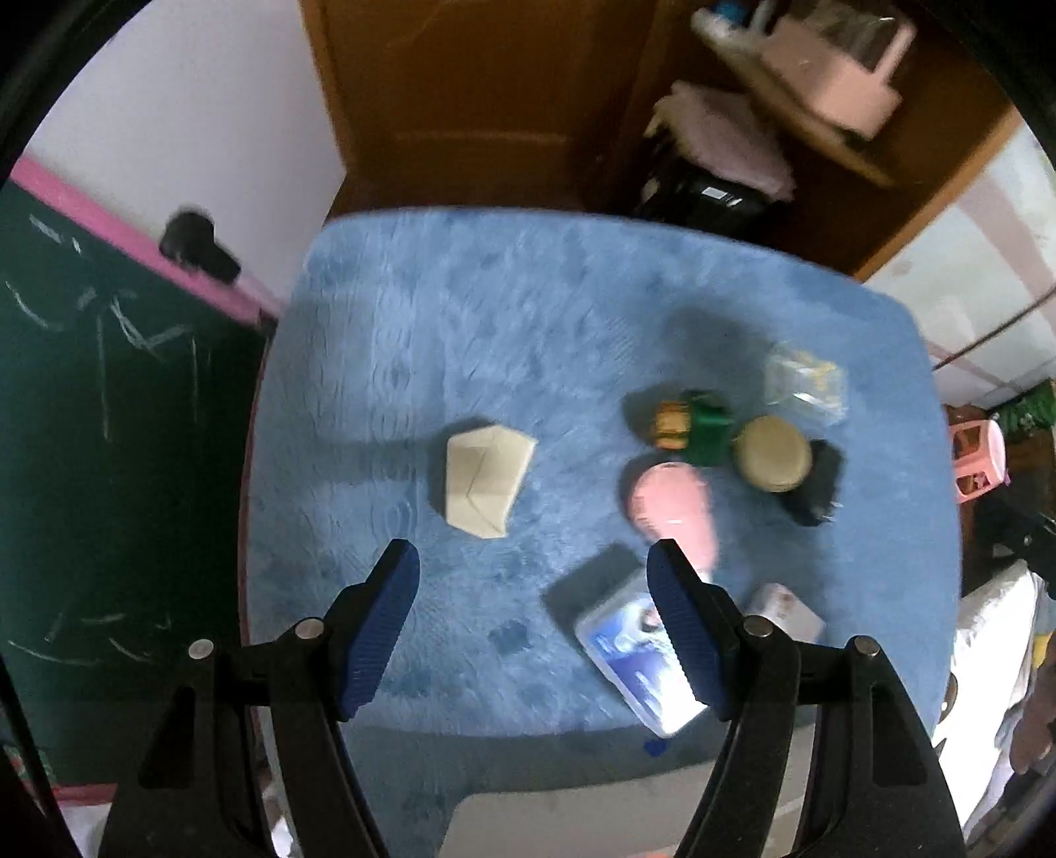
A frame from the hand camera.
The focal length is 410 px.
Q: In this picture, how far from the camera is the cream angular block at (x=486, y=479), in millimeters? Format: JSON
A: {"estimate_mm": 208}
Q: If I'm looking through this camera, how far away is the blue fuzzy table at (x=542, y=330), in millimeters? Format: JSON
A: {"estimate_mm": 256}
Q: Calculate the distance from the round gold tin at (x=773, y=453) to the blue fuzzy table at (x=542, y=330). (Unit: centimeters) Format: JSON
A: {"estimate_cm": 17.3}
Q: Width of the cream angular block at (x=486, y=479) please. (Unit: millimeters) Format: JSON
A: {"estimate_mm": 41}
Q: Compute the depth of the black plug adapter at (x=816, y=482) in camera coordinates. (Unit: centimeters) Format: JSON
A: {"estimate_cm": 22.5}
